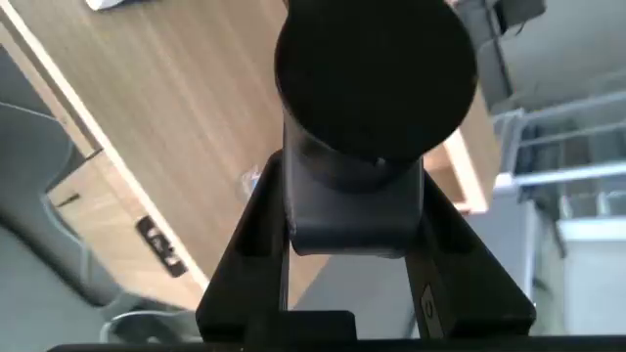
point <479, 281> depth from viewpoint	74 millimeters.
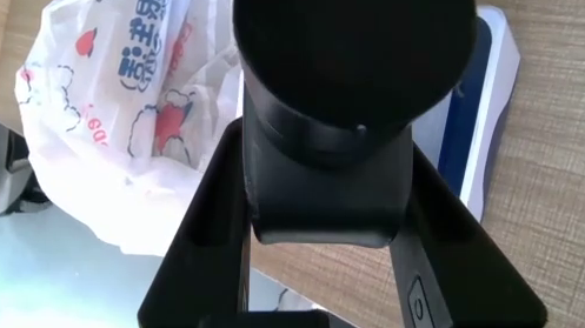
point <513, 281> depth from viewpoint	75 millimeters.
